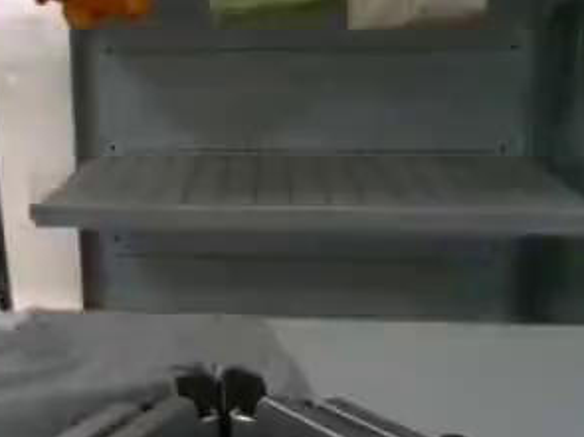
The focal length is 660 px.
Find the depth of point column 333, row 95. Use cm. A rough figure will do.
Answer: 135 cm
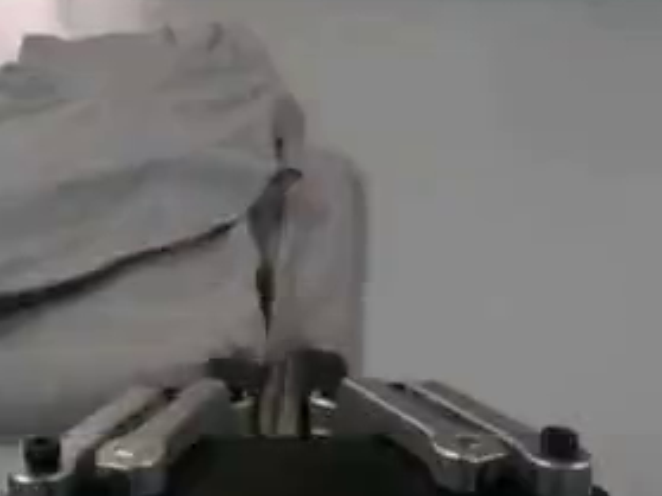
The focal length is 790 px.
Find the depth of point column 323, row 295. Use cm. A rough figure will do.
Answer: 31 cm
